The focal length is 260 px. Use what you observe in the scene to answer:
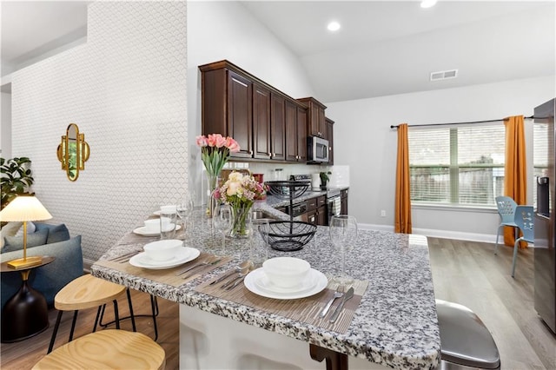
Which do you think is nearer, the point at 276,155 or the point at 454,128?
the point at 276,155

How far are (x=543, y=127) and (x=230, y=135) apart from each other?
2.68 m

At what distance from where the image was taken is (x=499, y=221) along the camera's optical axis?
465cm

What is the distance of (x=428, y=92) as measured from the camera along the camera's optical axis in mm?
5070

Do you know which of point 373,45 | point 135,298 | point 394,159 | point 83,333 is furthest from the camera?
point 394,159

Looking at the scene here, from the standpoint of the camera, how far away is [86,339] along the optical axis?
1.06m

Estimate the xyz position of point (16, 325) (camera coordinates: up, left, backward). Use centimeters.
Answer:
(-108, 202, -202)

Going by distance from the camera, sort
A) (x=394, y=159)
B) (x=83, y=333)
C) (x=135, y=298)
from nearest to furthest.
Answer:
(x=83, y=333)
(x=135, y=298)
(x=394, y=159)

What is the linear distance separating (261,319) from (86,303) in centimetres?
134

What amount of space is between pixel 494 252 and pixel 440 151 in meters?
2.00

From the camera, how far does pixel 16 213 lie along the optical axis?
203 centimetres

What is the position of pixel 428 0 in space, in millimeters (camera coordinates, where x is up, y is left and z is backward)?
(2302, -1880, -3262)

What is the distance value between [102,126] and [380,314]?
12.4ft

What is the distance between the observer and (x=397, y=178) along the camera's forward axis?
521 centimetres

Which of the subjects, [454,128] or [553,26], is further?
[454,128]

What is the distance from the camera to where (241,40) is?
3.28m

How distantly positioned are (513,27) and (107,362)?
5.62 meters

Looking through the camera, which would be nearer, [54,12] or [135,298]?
[135,298]

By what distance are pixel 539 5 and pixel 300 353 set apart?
5.08 metres

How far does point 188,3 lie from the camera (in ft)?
8.36

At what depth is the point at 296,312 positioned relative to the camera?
2.11ft

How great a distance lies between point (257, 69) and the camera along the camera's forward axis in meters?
3.62

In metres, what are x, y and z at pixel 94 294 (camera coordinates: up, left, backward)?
(-0.64, 1.08, -1.53)
